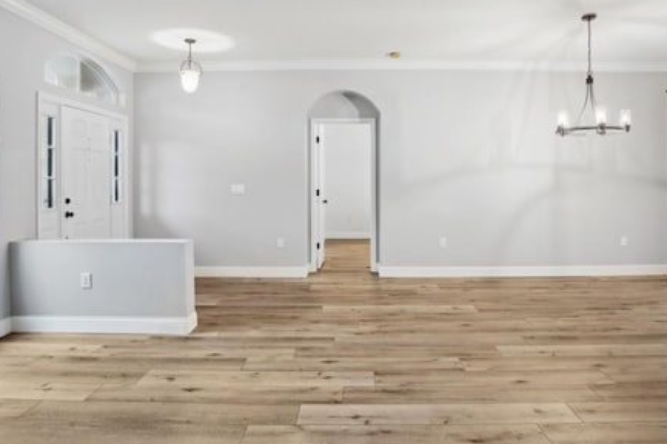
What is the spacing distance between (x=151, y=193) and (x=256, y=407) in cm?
400

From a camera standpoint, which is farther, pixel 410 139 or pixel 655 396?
pixel 410 139

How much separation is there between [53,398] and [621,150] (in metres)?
6.37

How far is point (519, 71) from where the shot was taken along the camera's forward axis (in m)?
5.35

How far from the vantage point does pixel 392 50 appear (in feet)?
16.0

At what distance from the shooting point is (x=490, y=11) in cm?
368

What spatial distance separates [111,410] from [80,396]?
31 centimetres

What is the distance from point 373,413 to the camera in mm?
2383

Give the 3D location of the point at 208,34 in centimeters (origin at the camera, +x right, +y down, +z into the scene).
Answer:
(-129, -196, 443)

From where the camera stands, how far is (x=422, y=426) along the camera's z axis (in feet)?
7.41

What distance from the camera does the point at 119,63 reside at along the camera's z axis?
5.18 m

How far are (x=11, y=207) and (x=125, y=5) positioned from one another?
1.96 metres

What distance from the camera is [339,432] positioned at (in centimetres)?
222

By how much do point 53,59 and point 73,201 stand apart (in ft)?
4.56

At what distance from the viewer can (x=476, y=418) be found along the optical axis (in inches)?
91.1

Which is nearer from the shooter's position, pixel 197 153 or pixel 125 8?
pixel 125 8

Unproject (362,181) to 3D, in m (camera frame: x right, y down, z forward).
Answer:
(0.65, -0.91, 9.33)

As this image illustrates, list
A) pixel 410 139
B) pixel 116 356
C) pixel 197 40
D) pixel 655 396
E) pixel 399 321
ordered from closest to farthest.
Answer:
pixel 655 396
pixel 116 356
pixel 399 321
pixel 197 40
pixel 410 139

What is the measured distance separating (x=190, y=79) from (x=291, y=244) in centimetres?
234

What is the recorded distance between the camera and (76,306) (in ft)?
12.4

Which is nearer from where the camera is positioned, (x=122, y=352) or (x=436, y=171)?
(x=122, y=352)

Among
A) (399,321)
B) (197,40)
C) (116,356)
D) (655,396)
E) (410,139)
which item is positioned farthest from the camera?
(410,139)

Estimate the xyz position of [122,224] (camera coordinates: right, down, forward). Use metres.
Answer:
(-2.59, 0.01, 5.46)
